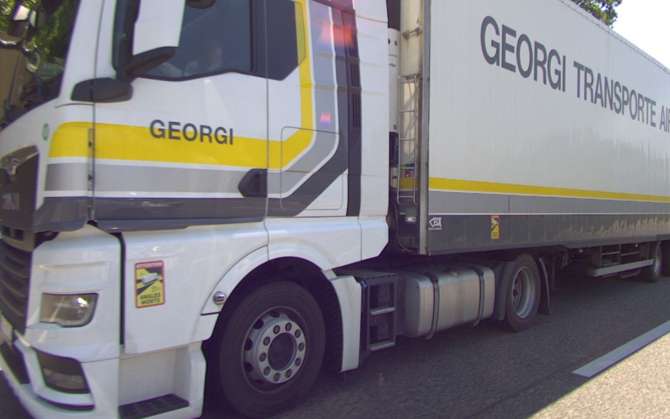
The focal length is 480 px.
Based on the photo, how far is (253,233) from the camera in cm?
323

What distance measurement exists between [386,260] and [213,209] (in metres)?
2.55

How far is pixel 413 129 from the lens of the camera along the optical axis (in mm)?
4717

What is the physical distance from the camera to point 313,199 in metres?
3.51

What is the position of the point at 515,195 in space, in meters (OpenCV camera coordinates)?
(1.97, -0.15, 5.40)

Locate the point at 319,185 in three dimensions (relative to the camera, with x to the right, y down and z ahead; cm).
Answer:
(-12, -17, 356)

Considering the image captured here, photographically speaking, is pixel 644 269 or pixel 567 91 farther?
pixel 644 269

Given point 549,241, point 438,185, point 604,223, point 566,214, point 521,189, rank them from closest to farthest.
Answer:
1. point 438,185
2. point 521,189
3. point 549,241
4. point 566,214
5. point 604,223

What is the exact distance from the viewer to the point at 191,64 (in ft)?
9.64

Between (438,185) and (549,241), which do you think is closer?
(438,185)

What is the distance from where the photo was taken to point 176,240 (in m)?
2.99

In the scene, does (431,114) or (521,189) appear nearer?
(431,114)

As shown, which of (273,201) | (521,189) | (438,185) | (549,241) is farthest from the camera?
(549,241)

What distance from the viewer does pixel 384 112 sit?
4.10 m

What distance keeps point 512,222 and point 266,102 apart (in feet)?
10.9

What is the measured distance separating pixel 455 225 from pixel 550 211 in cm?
213

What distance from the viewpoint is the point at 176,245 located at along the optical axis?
2.96 meters

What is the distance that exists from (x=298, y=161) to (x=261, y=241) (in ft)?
2.04

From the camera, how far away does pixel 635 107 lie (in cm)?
811

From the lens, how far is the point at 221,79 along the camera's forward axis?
298cm

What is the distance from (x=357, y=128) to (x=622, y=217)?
5856 millimetres

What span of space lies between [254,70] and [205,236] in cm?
103

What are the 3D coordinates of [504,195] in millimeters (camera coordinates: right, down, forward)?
(1812, -144, 5295)
